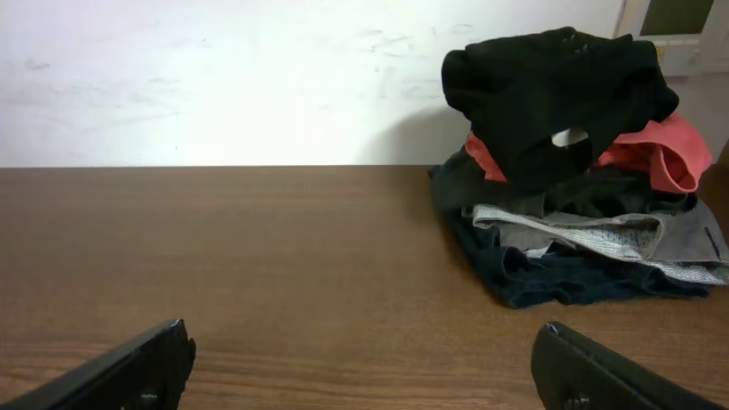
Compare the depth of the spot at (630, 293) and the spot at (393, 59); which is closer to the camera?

The spot at (630, 293).

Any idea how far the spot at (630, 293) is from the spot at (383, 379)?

243 millimeters.

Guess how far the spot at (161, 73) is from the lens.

570 millimeters.

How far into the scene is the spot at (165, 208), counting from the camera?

511 millimeters.

